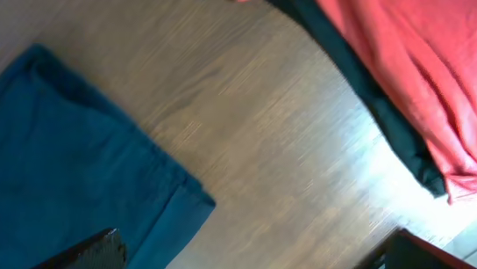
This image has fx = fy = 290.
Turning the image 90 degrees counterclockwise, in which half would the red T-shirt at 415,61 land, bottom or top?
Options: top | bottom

top

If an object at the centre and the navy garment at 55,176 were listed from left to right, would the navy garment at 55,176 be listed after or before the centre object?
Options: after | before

before

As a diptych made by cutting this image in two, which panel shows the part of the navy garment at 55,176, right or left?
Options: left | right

left

